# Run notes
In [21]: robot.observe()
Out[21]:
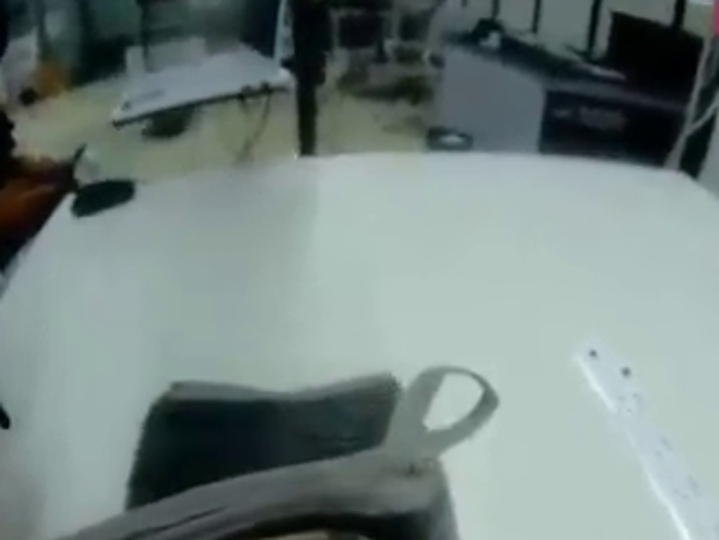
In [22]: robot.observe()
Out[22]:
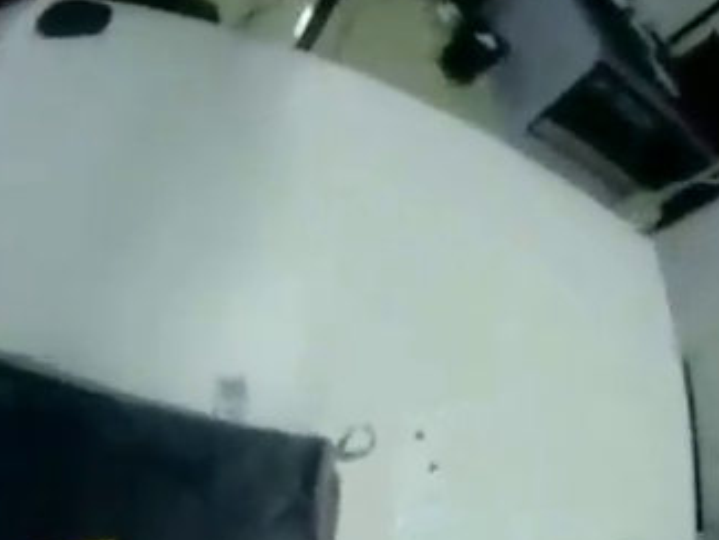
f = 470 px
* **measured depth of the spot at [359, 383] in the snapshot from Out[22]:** 41.4 centimeters
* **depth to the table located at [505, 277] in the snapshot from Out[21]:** 46.0 centimeters
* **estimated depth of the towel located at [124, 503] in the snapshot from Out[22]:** 26.3 centimeters
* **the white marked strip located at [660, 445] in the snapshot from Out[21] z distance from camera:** 28.7 centimeters
